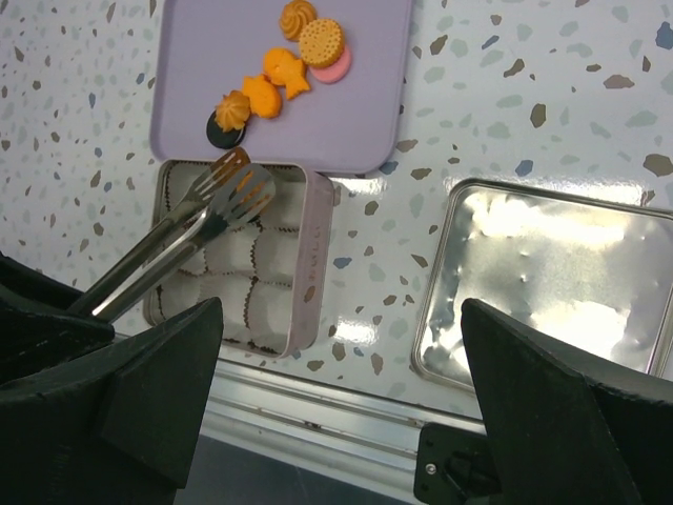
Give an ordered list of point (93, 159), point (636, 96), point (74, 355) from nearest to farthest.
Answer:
point (74, 355), point (636, 96), point (93, 159)

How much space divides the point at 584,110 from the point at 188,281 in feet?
1.339

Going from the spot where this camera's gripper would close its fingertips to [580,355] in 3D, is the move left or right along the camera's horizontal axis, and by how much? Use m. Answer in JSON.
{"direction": "right", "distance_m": 0.055}

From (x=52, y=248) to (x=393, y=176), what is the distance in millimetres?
501

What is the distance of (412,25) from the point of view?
0.390m

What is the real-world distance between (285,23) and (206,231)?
24.5 cm

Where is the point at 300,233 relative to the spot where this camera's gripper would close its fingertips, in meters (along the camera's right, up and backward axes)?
(-0.038, 0.041, -0.220)

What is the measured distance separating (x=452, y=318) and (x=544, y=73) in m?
0.224

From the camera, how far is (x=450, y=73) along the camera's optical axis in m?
0.376

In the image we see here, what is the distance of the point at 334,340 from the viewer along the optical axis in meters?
0.416

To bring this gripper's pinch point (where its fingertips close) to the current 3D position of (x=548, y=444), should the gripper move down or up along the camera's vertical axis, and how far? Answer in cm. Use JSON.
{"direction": "down", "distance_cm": 2.1}

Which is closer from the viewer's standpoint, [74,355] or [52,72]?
[74,355]

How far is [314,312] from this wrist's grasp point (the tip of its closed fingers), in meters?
0.265

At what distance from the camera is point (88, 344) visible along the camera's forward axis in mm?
307

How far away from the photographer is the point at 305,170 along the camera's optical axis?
36.7cm

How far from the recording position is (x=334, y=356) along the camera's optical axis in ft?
1.363

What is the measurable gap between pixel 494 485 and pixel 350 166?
1.020 ft

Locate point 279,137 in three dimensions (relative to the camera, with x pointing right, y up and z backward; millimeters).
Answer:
(-70, 129, -439)

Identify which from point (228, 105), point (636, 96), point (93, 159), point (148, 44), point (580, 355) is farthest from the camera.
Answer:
point (93, 159)

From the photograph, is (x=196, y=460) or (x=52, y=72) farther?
(x=52, y=72)

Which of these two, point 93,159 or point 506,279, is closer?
point 506,279

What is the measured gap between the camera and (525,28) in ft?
1.159

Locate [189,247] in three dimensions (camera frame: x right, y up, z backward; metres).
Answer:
(-0.124, 0.009, -0.331)

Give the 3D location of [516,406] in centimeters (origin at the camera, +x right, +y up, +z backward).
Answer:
(4.3, -3.7, -10.2)

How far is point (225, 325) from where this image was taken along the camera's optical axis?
0.432 metres

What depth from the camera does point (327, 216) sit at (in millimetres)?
410
